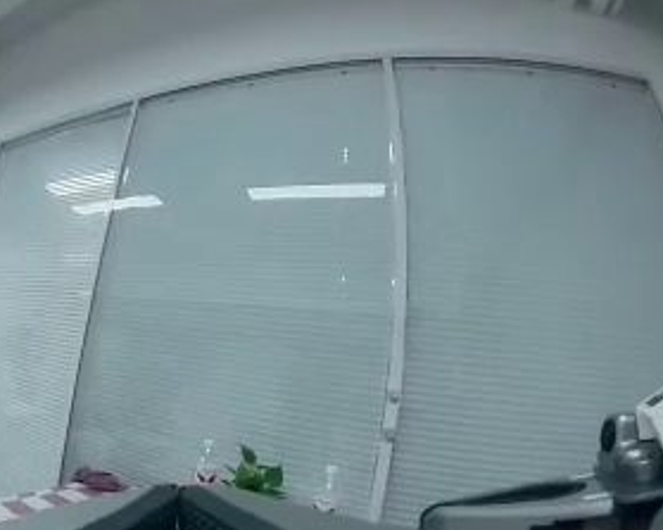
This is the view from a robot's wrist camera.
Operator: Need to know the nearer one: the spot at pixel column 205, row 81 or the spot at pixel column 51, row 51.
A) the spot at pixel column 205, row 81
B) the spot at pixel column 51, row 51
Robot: A
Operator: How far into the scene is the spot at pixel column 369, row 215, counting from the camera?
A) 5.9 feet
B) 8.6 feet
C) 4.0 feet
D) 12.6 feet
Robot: C
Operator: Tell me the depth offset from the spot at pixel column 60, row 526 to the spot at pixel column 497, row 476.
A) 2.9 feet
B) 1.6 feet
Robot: A
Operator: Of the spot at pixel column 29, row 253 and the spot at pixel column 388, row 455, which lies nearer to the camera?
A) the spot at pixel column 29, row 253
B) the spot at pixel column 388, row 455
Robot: B
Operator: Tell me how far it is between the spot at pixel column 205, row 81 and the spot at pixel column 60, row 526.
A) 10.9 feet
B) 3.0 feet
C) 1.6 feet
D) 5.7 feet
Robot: D
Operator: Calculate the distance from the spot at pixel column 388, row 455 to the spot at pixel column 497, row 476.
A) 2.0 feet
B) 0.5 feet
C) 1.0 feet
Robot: C
